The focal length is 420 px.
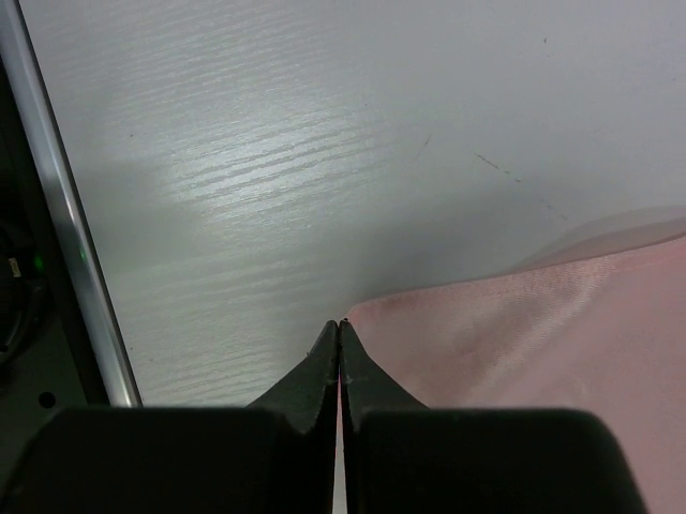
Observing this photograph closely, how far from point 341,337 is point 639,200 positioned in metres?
0.131

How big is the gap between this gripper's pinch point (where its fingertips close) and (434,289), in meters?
0.042

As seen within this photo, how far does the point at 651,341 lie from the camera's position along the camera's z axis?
168mm

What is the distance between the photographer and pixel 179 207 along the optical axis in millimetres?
159

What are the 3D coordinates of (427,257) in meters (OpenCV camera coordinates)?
(0.033, 0.000, 0.163)

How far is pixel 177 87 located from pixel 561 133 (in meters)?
0.144

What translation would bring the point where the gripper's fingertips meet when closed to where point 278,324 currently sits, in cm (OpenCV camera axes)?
(-2.3, 0.6, 1.6)

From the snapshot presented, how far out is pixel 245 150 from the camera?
0.157 metres

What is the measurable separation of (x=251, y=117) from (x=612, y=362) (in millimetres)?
173

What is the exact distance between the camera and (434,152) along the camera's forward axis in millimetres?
157

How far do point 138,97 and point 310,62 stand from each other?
2.55 inches

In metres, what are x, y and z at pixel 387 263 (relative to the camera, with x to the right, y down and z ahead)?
(0.018, 0.002, 0.163)

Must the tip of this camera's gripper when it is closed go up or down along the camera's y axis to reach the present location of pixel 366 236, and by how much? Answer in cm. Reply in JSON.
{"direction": "up", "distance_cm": 2.9}

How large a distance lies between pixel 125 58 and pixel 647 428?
25.2 centimetres

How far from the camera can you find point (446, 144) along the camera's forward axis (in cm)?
15.7

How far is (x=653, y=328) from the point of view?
16.7 cm

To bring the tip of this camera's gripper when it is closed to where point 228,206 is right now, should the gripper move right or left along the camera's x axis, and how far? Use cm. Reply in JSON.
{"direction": "left", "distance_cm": 4.1}

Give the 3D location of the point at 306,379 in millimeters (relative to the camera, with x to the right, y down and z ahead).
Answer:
(-7, 25, 87)

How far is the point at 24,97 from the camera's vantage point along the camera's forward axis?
0.152m

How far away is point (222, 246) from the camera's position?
16.1cm

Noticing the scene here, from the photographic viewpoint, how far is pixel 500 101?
15.5 cm

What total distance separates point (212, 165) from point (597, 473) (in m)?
0.152
